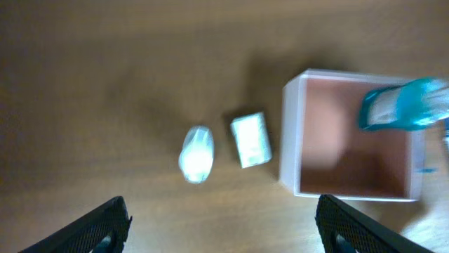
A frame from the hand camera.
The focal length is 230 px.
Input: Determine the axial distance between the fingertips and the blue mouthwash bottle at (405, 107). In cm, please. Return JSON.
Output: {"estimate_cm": 23.3}
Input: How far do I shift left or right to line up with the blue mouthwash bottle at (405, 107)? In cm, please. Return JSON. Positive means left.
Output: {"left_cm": -25.9}
